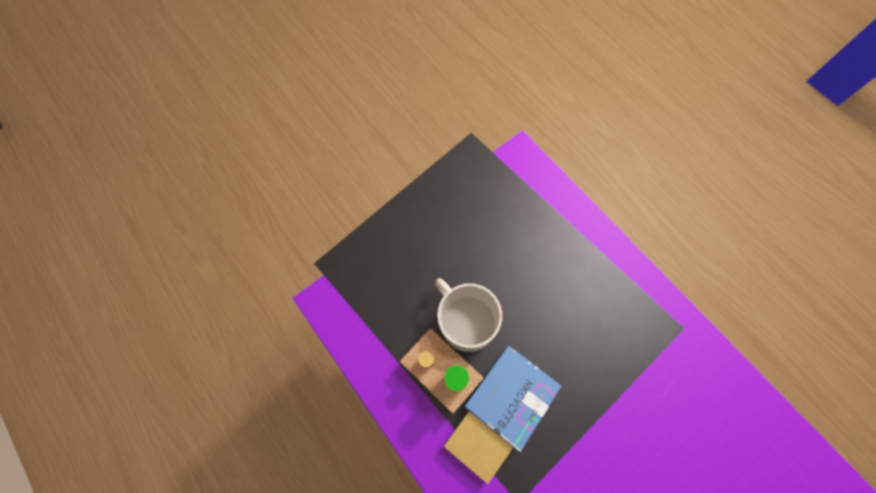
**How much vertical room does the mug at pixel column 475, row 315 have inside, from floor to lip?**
Around 8.0 cm

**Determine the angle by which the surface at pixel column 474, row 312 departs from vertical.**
Around 90°

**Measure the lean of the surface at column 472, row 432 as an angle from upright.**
Around 90°

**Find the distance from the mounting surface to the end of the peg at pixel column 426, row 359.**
Around 3.5 cm

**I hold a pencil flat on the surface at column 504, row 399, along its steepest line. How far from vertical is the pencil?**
Around 77°

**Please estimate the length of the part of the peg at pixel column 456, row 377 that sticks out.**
Around 6.2 cm

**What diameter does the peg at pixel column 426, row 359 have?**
Around 2.2 cm

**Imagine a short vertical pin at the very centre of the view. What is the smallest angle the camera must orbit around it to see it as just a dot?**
Around 18°

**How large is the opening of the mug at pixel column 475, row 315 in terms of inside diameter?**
Around 8.6 cm

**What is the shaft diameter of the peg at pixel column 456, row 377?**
Around 3.3 cm

